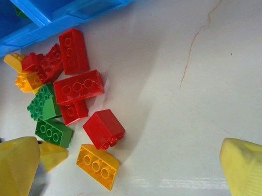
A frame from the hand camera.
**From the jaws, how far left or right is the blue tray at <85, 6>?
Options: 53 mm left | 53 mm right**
53 mm left

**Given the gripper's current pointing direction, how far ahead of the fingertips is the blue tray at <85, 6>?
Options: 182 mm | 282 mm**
182 mm

